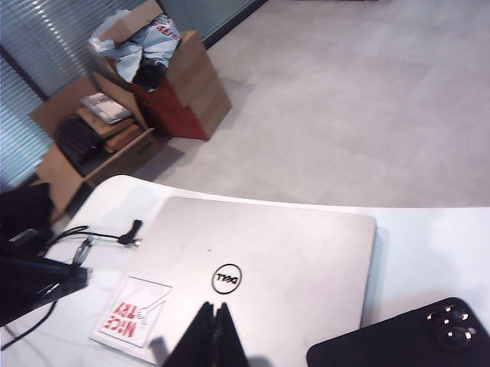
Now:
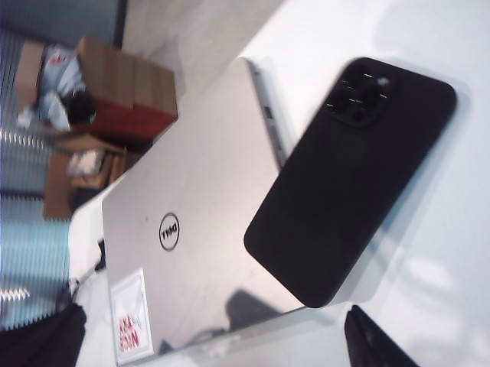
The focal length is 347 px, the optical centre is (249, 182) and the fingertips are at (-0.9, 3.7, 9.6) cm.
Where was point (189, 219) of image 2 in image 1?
[252, 285]
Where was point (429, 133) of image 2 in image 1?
out of view
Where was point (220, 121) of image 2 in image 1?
[326, 244]
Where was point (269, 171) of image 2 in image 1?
[352, 317]
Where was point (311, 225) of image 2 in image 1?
out of view
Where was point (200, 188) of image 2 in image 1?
[278, 272]
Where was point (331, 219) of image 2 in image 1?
out of view
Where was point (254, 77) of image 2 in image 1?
[373, 240]
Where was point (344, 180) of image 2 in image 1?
out of view
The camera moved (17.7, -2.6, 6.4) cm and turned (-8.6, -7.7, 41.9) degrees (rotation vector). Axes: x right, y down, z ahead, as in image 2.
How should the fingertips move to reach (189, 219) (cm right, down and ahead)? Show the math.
Match in image 1: (252, 285)
Lens distortion: small
Corrected for the turn = (252, 285) rotated by (8.6, 7.7, -41.9) degrees = (344, 192)
Parallax in x = 344 - 189 = 155 px
Pixels from centre = 344 - 249 = 95 px
Depth = (focal length * move right - pixels from centre * move ahead) / parallax = (347 * 17.7 - 95 * 6.4) / 155 = (6141.9 - 608) / 155 = 5533.9 / 155 = 35.7 cm
Right of the camera = (x - centre x) * depth / focal length = (189 - 249) * 35.7 / 347 = -6.2 cm
Down from the camera = (y - centre y) * depth / focal length = (219 - 182) * 35.7 / 347 = 3.8 cm
From the fingertips = (right, down, depth) - fingertips = (-6.2, 3.8, 35.7) - (-0.9, 3.7, 9.6) = (-5.3, 0.1, 26.1) cm
Between the fingers? no
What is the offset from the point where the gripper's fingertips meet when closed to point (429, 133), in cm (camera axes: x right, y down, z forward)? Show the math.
Match in image 1: out of view, so can't triangulate
Estimated depth: about 20.6 cm
Right of the camera = (x - centre x) * depth / focal length = (429 - 249) * 20.6 / 347 = 10.7 cm
Down from the camera = (y - centre y) * depth / focal length = (133 - 182) * 20.6 / 347 = -2.9 cm
From the fingertips = (right, down, depth) - fingertips = (10.7, -2.9, 20.6) - (-0.9, 3.7, 9.6) = (11.6, -6.6, 11.0) cm
Between the fingers? no
